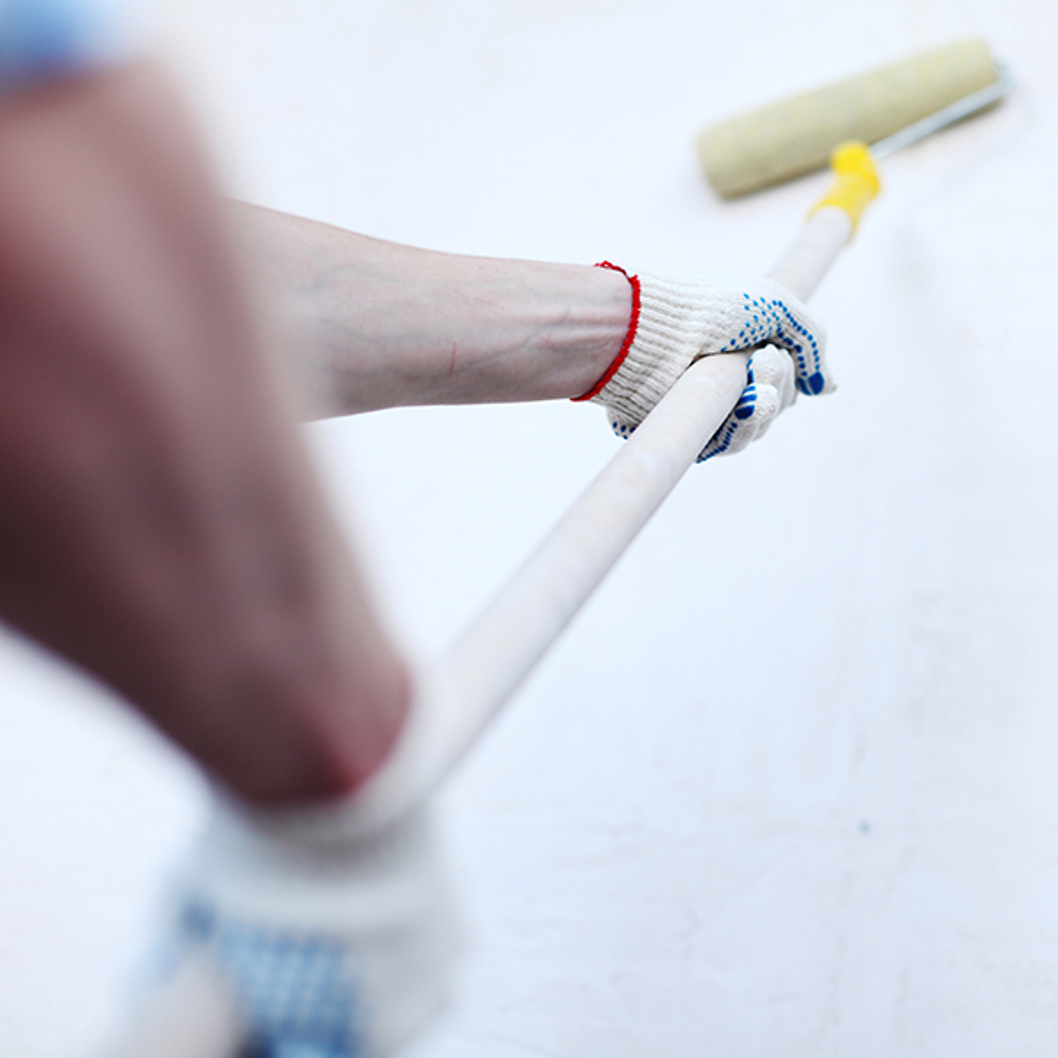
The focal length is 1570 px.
Query: Given the white knit glove at pixel x=706, y=334 and the paint roller at pixel x=843, y=117, return the one farther from the camera.
Result: the paint roller
Query: Tell me the distance between the white knit glove at pixel x=706, y=334 and the yellow plastic connector at pixel x=852, y=180. I need it in mm.
Result: 275 mm
Query: Can you tell how far the surface at x=526, y=466 is from the camera? I need it in mm.
Result: 1159 mm
Query: the white extension pole at pixel x=519, y=623 or the yellow plastic connector nearer to camera
Result: the white extension pole
